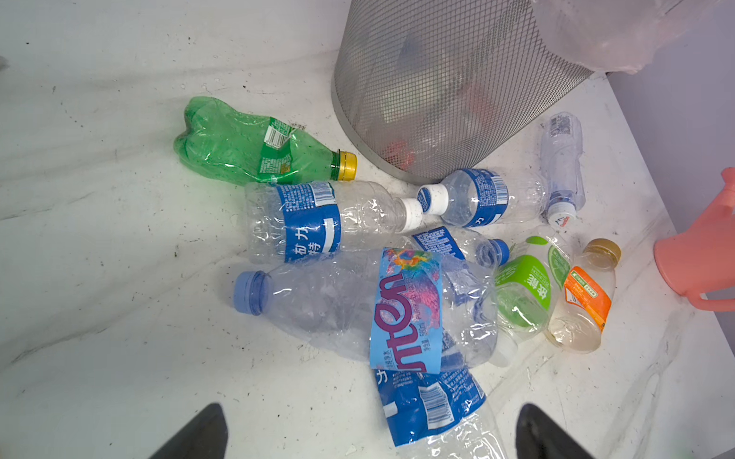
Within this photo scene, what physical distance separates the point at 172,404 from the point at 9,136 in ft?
0.77

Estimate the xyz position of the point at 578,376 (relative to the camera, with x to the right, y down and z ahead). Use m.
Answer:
(0.252, 0.164, 0.367)

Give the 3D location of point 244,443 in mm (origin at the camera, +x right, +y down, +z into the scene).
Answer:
(-90, 148, 232)

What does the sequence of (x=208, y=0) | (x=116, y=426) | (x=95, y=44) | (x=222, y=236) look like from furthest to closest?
(x=208, y=0), (x=95, y=44), (x=222, y=236), (x=116, y=426)

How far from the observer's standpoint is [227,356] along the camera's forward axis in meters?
0.25

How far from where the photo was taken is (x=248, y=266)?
283mm

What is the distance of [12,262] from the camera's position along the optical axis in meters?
0.23

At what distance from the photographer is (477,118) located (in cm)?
28.9

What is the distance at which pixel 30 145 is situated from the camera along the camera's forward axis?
25.9 centimetres

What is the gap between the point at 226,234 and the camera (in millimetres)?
287

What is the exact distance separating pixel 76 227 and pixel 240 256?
0.12 meters

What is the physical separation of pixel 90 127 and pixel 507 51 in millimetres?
341

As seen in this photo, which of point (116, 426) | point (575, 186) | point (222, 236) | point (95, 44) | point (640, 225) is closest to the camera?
point (116, 426)

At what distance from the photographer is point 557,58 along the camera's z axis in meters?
0.22

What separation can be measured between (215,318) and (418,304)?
6.44 inches

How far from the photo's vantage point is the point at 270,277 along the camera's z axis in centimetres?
24.7

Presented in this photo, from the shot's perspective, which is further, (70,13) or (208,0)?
(208,0)

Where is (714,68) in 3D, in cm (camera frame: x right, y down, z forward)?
(66.0, -28.4, 59.8)

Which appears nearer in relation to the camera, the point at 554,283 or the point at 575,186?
the point at 554,283

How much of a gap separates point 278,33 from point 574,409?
0.54 metres

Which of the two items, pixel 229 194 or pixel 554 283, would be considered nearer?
pixel 229 194

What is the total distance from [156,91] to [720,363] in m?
0.84

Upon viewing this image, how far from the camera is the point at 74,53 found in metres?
0.30
